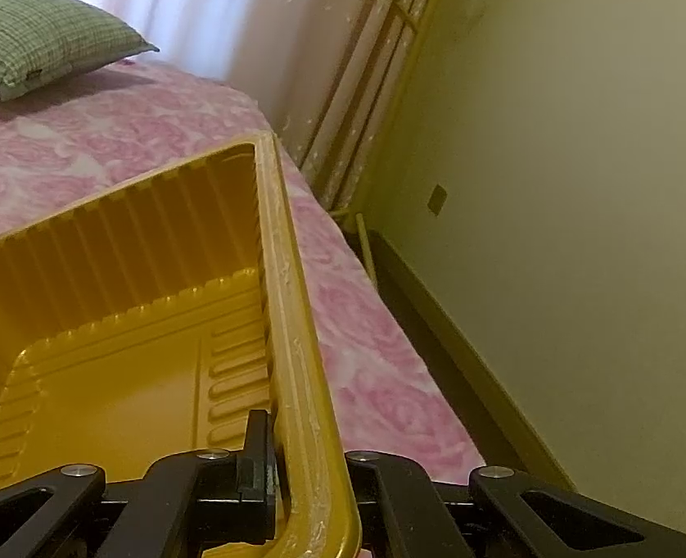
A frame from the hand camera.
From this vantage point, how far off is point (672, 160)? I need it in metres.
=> The camera depth at point (672, 160) is 1.20 m.
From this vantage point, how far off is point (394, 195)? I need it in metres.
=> The camera depth at point (394, 195) is 2.28 m.
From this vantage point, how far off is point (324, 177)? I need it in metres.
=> The camera depth at point (324, 177) is 2.13 m.
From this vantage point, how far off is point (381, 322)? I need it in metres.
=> The camera depth at point (381, 322) is 0.53 m.
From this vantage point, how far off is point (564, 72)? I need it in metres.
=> The camera depth at point (564, 72) is 1.55 m.
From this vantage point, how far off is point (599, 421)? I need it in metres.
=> The camera depth at point (599, 421) is 1.29 m.
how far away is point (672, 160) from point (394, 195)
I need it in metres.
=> The estimated distance from point (672, 160) to point (394, 195) is 1.21 m.
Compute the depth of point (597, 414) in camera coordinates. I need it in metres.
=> Seen from the camera, point (597, 414) lies at a depth of 1.30 m.
